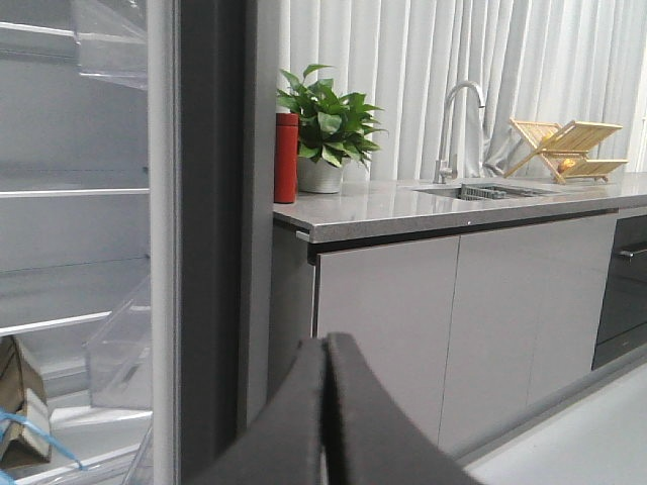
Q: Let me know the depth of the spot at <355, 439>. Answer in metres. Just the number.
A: 0.074
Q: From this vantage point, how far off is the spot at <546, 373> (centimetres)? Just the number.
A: 181.1
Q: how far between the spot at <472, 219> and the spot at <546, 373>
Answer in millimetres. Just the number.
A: 839
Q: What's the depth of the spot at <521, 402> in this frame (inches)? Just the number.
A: 68.5
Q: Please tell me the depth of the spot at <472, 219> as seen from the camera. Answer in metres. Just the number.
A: 1.321
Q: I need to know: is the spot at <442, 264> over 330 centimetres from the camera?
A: No.
